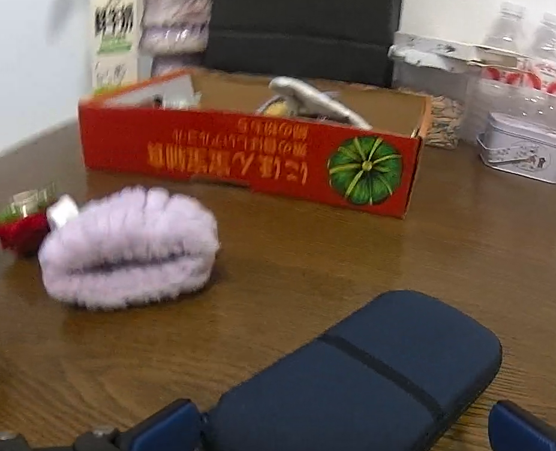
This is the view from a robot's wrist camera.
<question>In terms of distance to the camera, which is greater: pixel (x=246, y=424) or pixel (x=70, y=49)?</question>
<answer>pixel (x=70, y=49)</answer>
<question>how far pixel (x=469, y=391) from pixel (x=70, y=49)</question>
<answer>~93.5 centimeters</answer>
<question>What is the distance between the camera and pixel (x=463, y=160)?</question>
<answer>~51.9 centimeters</answer>
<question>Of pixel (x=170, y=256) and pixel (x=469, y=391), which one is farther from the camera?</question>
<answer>pixel (x=170, y=256)</answer>
